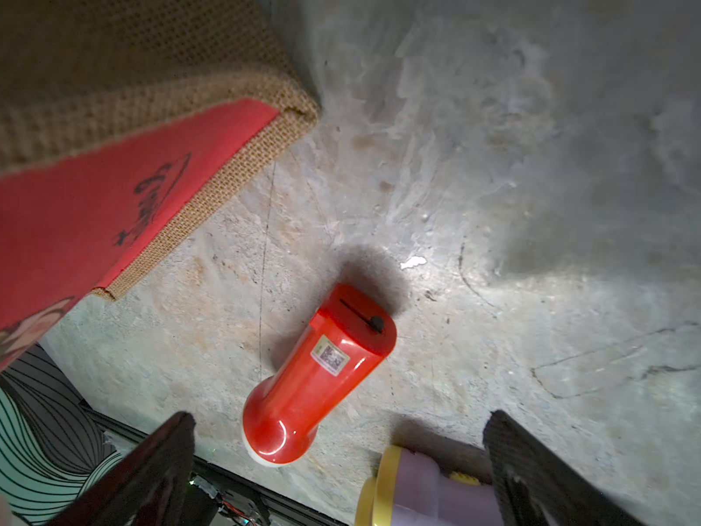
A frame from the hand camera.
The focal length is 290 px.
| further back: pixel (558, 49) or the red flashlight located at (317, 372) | the red flashlight located at (317, 372) |
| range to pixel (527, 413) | 144 mm |
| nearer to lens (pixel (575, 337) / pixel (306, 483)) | pixel (575, 337) |
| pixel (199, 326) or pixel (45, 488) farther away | pixel (45, 488) |
